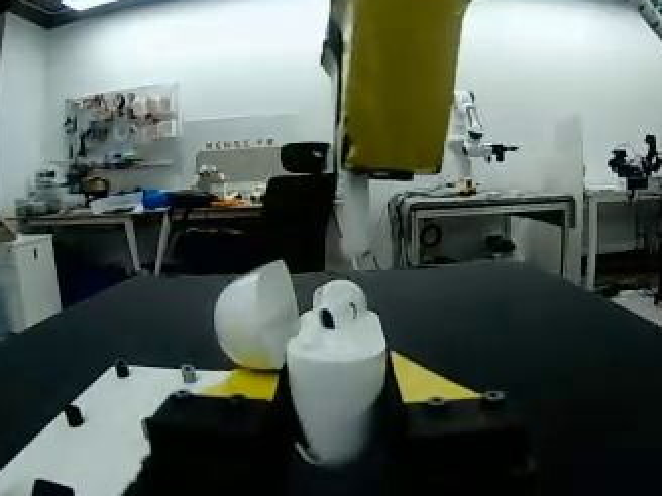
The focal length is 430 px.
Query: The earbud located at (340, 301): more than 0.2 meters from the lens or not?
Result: no
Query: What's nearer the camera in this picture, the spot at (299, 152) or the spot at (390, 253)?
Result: the spot at (299, 152)
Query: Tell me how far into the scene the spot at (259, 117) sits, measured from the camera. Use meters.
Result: 3.04 meters
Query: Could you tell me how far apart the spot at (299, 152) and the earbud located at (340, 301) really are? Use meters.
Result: 1.99 meters
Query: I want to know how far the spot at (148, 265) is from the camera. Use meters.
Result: 2.93 meters
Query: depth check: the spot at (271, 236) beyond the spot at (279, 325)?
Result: yes
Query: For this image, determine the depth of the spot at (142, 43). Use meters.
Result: 3.03 meters
